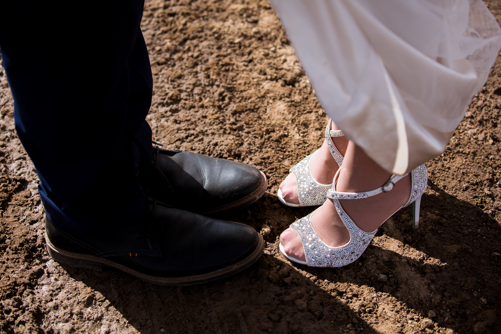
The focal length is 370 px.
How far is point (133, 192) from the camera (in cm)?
45.0
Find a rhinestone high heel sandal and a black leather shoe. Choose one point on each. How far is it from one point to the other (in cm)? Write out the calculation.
Rhinestone high heel sandal: pixel (356, 234), depth: about 49.1 cm
Black leather shoe: pixel (162, 247), depth: about 48.5 cm
Gap across the image: about 25.2 cm
Depth gap = 49.1 - 48.5 = 0.6 cm
Distance = sqrt(gap across the image^2 + depth gap^2) = sqrt(25.2^2 + 0.6^2) = 25.2 cm
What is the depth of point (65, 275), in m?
0.524
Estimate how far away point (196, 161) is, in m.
0.571
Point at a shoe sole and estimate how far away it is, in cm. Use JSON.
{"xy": [150, 278], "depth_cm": 49.3}
